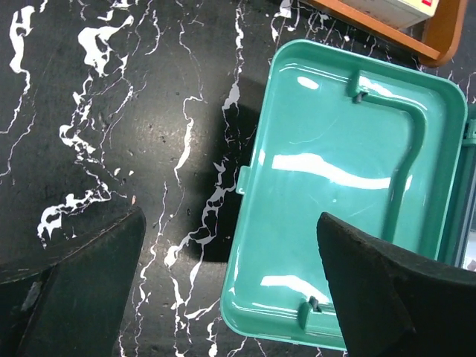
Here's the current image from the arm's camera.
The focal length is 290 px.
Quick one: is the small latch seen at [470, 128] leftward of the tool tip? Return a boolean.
false
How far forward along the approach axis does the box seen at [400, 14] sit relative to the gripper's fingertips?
23.4 cm
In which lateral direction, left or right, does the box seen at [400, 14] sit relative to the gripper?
right
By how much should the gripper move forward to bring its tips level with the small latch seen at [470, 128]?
8.8 cm
